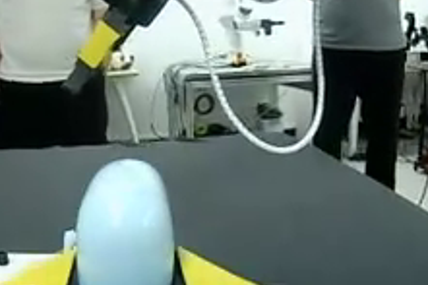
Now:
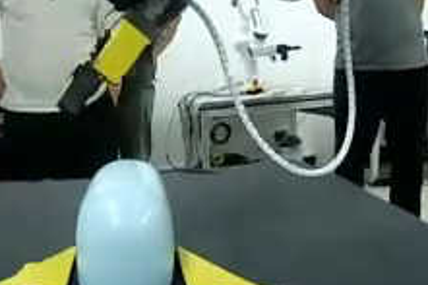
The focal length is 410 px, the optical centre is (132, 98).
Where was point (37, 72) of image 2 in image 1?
[32, 44]
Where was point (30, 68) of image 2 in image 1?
[25, 40]
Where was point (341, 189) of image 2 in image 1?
[321, 163]
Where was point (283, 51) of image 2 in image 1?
[267, 26]
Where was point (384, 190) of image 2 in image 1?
[360, 164]
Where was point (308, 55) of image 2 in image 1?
[291, 30]
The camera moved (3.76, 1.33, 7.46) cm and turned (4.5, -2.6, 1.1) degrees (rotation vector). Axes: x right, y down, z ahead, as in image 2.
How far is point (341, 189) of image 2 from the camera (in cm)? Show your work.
In image 1: (321, 163)
Lens distortion: too large to triangulate
Depth ≈ 50.5 cm
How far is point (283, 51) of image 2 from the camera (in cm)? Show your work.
In image 1: (267, 26)
Lens distortion: too large to triangulate
Depth ≈ 253.8 cm
